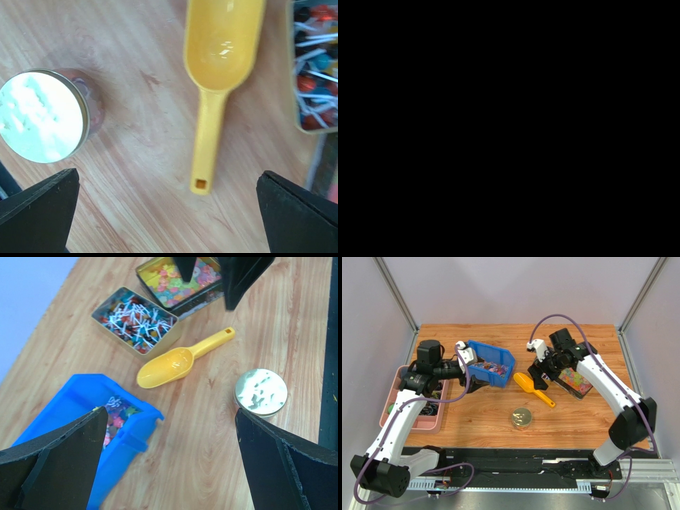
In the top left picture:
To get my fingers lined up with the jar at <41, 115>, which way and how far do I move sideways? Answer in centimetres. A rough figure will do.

Around 11 centimetres left.

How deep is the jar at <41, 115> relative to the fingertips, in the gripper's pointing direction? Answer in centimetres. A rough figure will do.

It's 10 centimetres.

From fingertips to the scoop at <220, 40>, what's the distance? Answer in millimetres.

Around 176 millimetres to the scoop at <220, 40>.

